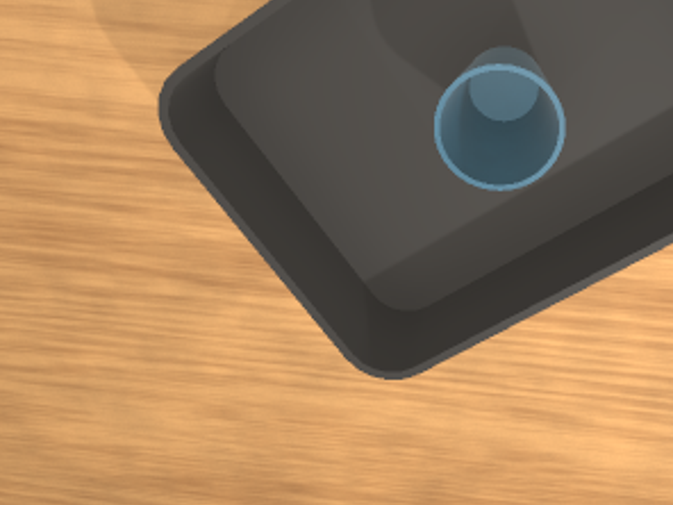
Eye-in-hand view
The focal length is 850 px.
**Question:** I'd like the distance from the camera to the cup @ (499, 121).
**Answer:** That's 49.6 centimetres.

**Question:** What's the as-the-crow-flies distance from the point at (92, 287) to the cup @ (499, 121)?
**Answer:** 30.8 centimetres

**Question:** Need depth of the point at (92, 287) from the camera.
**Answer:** Roughly 62.0 centimetres.

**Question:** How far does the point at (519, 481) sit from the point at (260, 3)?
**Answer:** Around 38.3 centimetres.

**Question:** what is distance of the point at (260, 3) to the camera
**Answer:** Roughly 50.5 centimetres from the viewpoint.

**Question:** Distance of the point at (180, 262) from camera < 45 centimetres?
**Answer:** no

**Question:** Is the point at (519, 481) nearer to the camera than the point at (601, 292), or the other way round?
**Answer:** That's the point at (601, 292).

